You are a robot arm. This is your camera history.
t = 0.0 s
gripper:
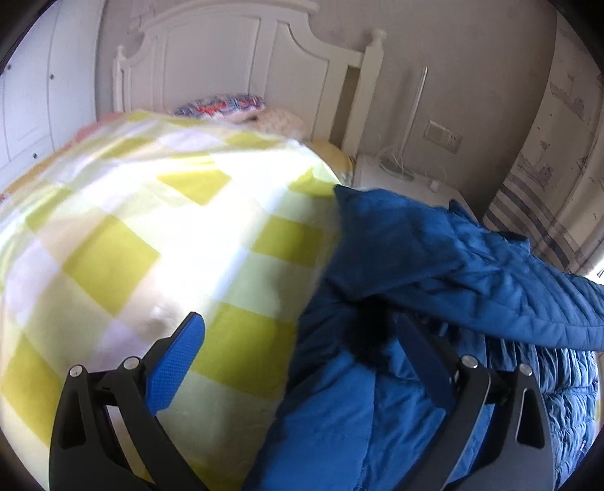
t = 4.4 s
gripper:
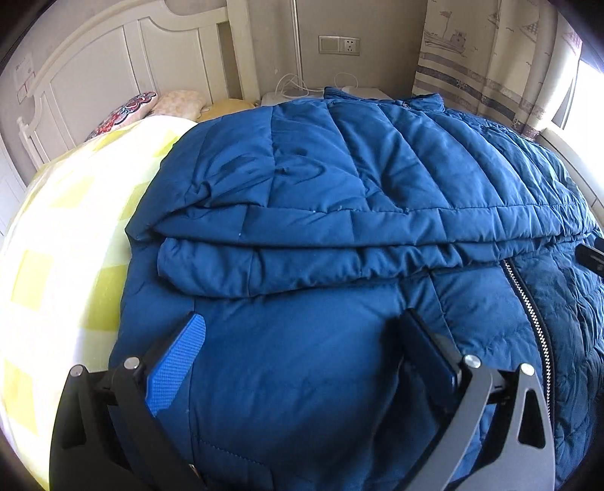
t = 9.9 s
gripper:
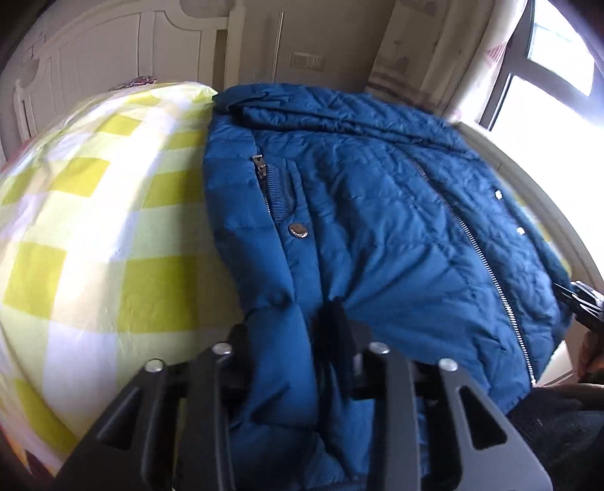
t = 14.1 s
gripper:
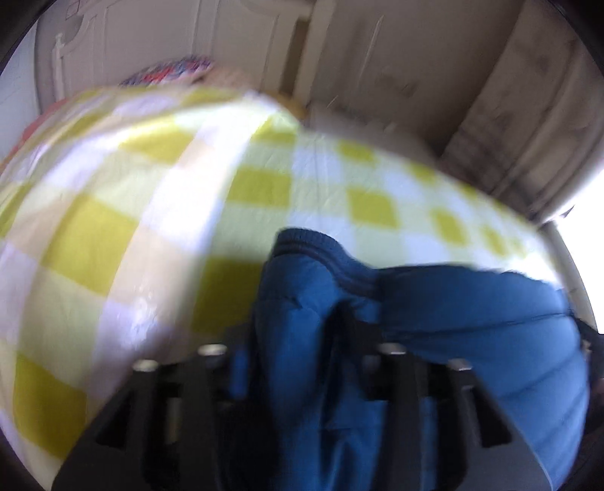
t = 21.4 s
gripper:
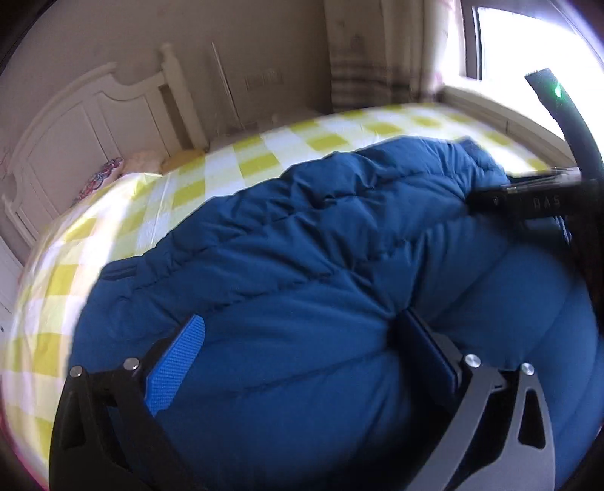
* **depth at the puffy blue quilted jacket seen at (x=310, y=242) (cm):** 13.8
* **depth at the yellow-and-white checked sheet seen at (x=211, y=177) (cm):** 36.1
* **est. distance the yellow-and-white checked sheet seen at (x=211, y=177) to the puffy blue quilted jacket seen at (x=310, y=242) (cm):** 29.6
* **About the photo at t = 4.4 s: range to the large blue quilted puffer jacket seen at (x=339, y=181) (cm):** 12.2
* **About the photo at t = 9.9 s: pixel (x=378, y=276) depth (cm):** 14.1
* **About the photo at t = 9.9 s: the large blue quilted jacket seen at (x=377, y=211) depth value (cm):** 18.2
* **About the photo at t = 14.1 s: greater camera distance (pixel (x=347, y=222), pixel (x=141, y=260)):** pixel (x=347, y=222)
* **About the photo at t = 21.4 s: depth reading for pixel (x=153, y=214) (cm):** 32.2
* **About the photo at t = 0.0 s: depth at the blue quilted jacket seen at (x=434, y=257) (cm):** 13.2
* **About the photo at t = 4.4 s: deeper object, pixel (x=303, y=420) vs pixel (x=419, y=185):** pixel (x=419, y=185)
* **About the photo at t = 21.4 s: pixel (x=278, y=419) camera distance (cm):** 8.2
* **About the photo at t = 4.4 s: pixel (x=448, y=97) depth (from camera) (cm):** 57.4
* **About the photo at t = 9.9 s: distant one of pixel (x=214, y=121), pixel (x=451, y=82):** pixel (x=451, y=82)
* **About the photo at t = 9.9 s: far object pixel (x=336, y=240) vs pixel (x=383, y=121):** pixel (x=383, y=121)
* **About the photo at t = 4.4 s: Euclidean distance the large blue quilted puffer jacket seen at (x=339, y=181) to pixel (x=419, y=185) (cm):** 4.9
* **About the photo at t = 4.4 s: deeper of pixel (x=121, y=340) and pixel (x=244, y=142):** pixel (x=244, y=142)
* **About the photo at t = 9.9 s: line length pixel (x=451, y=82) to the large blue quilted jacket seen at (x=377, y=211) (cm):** 75.0
